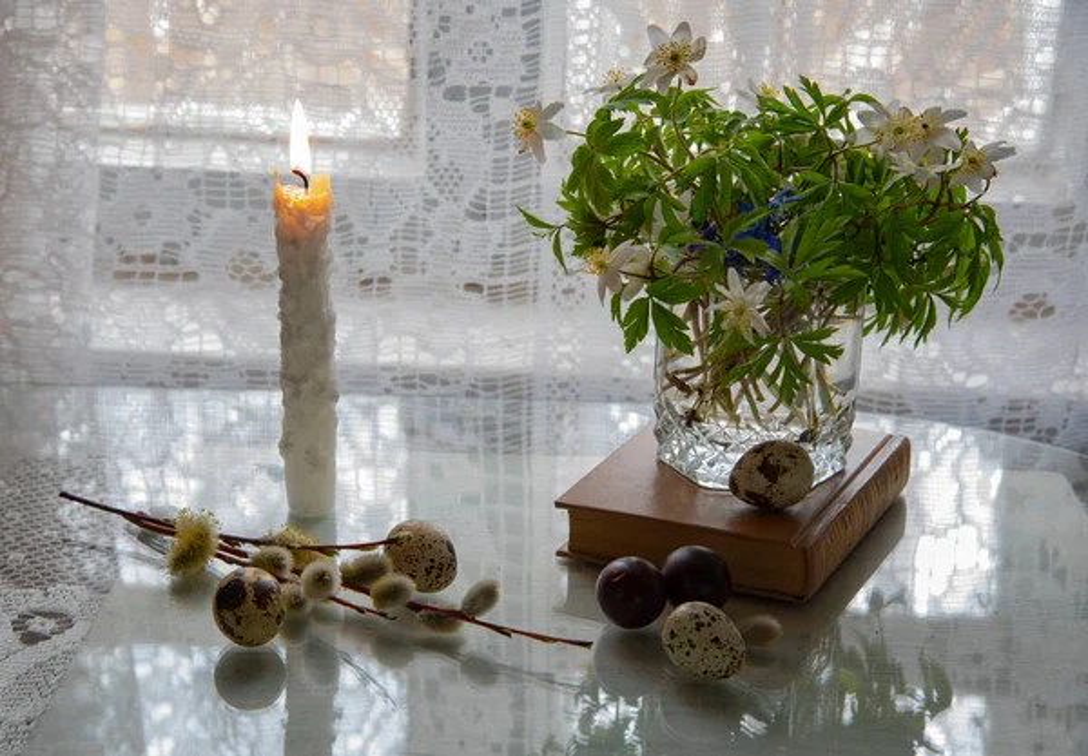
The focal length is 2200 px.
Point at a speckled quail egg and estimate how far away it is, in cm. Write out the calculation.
Location: (704, 640)
Endpoints: (670, 615), (738, 668)
Span in the image = √((738 - 670)² + (668 - 615)²) = 86 px
Physical span ≈ 3.1 cm
Distance from the camera = focal length × physical span / span in the image = 2200 × 3.1 / 86 = 79.3 cm
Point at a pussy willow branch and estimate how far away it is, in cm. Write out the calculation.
Location: (242, 561)
Endpoints: (60, 495), (586, 648)
Span in the image = √((586 - 60)² + (648 - 495)²) = 548 px
Physical span ≈ 21.8 cm
Distance from the camera = focal length × physical span / span in the image = 2200 × 21.8 / 548 = 87.5 cm
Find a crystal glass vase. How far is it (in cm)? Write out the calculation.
Location: (757, 403)
Endpoints: (655, 430), (856, 376)
Span in the image = √((856 - 655)² + (430 - 376)²) = 208 px
Physical span ≈ 8.4 cm
Distance from the camera = focal length × physical span / span in the image = 2200 × 8.4 / 208 = 88.8 cm
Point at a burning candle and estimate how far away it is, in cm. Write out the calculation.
Location: (305, 330)
Endpoints: (298, 106), (312, 515)
Span in the image = √((312 - 298)² + (515 - 106)²) = 409 px
Physical span ≈ 16.8 cm
Distance from the camera = focal length × physical span / span in the image = 2200 × 16.8 / 409 = 90.4 cm
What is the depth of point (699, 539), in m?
0.855
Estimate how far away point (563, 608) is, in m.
0.850
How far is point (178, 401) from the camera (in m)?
1.069
